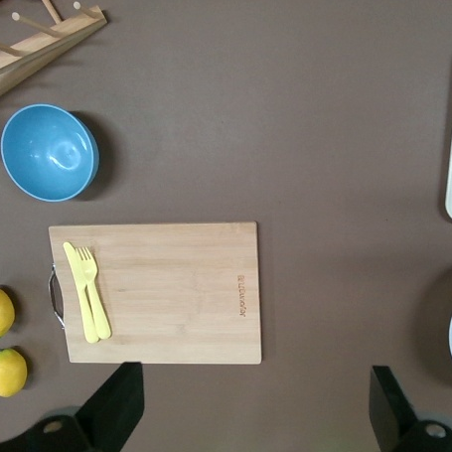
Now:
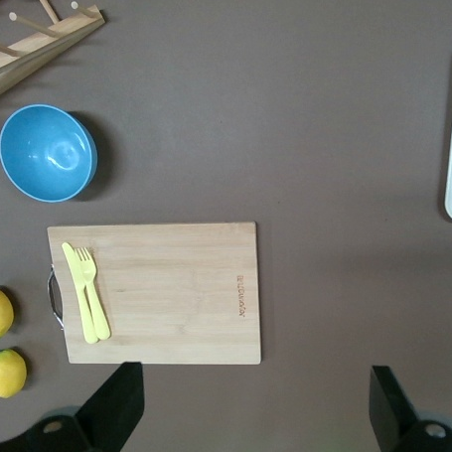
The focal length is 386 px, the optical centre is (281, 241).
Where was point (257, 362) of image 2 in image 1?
[258, 362]
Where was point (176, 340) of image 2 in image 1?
[176, 339]
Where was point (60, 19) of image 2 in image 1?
[62, 19]
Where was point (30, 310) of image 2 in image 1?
[31, 309]
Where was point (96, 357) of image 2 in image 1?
[97, 356]
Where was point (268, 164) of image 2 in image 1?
[269, 164]
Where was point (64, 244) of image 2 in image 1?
[65, 244]
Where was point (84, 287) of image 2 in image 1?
[85, 287]
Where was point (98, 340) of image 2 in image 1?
[99, 339]
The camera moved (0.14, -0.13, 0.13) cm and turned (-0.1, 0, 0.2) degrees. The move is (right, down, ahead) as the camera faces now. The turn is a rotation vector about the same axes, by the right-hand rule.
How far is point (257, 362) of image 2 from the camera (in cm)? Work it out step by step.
Same point in image 1: (258, 362)
Lens distortion: small
With the camera's turn undone = (258, 362) rotated by (0.1, 0, -0.2) degrees = (258, 361)
Parallax in x = 258 − 257 = 1 px, too small to triangulate
Estimated depth ≈ 64.1 cm
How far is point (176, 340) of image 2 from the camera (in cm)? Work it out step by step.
Same point in image 1: (176, 339)
Lens distortion: small
With the camera's turn undone = (176, 339) rotated by (0.1, 0, -0.2) degrees = (176, 339)
Parallax in y = 339 − 340 = -1 px, too small to triangulate
Estimated depth ≈ 63.7 cm
